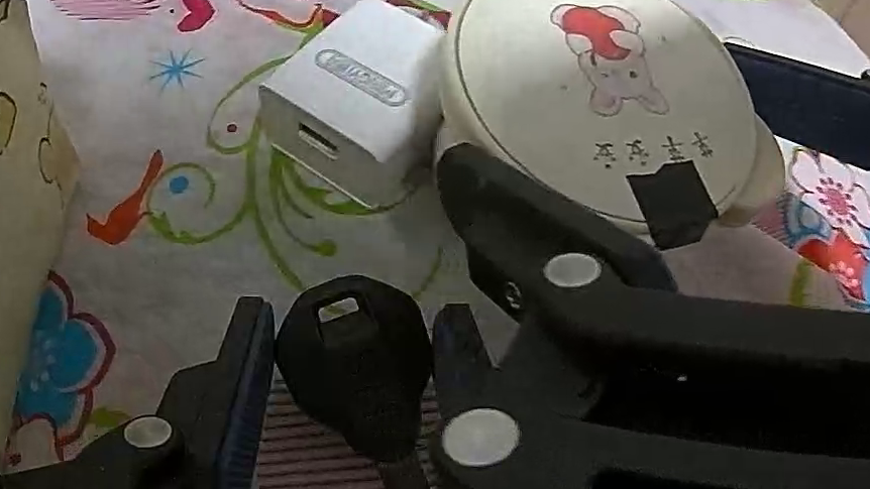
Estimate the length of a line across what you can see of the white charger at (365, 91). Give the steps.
True span ≈ 5.0 cm
Edges: (312, 171), (416, 17)
Apparent span = sqrt((416 - 312)^2 + (171 - 17)^2) = 186 px
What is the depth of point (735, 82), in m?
0.120
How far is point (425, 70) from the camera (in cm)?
15.5
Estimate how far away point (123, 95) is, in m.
0.181
